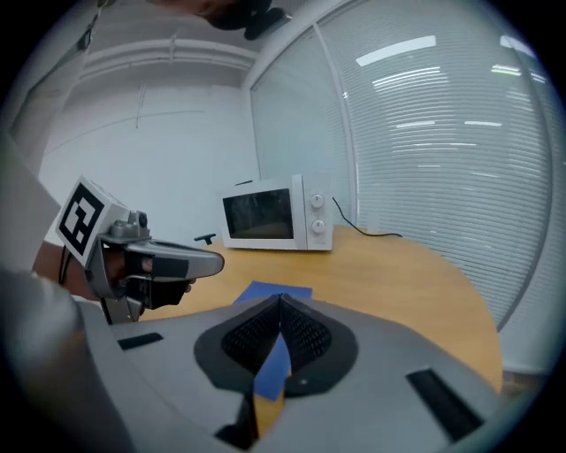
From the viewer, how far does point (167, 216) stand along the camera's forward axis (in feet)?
3.94

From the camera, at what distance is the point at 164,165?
1094 mm

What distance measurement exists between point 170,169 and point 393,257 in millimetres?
1924

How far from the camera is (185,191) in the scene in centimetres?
128.1

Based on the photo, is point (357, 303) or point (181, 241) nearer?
point (357, 303)

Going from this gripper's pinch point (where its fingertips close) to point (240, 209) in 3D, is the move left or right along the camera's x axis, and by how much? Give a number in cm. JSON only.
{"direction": "left", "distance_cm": 14.6}

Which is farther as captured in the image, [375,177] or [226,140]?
[226,140]

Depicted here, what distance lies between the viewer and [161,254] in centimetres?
10.0

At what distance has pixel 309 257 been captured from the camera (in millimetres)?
417

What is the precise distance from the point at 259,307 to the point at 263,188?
1.273ft

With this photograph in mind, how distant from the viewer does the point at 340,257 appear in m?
0.40

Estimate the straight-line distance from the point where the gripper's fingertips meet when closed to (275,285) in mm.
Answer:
211

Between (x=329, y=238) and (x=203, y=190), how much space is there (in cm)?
154.0

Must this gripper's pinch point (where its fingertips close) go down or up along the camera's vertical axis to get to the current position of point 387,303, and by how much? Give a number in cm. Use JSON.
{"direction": "down", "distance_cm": 8.7}

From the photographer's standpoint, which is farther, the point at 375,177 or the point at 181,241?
the point at 181,241

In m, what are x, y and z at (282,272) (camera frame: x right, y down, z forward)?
(0.000, 0.122, 0.354)

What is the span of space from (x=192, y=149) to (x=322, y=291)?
1828mm

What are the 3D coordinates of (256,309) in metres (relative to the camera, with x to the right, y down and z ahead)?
(-0.018, 0.057, 0.085)

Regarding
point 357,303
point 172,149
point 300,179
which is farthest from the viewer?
point 172,149

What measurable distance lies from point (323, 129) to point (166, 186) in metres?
1.61

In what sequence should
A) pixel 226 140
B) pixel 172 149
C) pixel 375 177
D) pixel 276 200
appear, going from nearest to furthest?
1. pixel 276 200
2. pixel 375 177
3. pixel 172 149
4. pixel 226 140

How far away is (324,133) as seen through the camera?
0.78 meters

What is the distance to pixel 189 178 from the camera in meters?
1.28

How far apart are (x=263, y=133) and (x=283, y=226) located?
1352mm

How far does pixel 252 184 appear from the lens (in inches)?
17.01

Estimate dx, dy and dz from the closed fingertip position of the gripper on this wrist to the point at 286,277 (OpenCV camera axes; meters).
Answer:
(0.018, 0.073, 0.225)

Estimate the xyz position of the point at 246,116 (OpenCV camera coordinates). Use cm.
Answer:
(-48.0, -149.2, 142.3)
